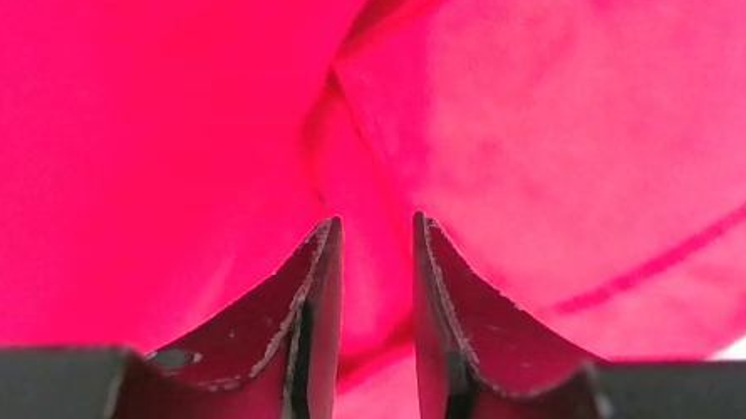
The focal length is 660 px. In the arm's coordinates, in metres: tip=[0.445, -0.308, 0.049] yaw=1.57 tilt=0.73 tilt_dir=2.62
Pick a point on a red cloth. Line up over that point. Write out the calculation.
Red cloth: pixel (176, 7)
Spot straight below the gripper: (326, 195)
Offset right in the picture: about -0.036 m
Offset up in the picture: about 0.050 m
Picture right, in the arm's axes = (cos(yaw), sin(yaw)) = (cos(1.57), sin(1.57)) = (0.001, 1.000)
Picture up, in the arm's axes = (-sin(yaw), cos(yaw)) = (-1.000, 0.001)
Move = offset right * picture right + offset up * picture up = -0.036 * (0.001, 1.000) + 0.050 * (-1.000, 0.001) = (-0.050, -0.036) m
Target = tip + move = (0.445, -0.308) + (-0.050, -0.036) = (0.395, -0.344) m
Length of the move = sqrt((-0.050)^2 + (-0.036)^2) = 0.062 m
Already lined up (within 0.02 m)? 0.062 >= 0.02, so no
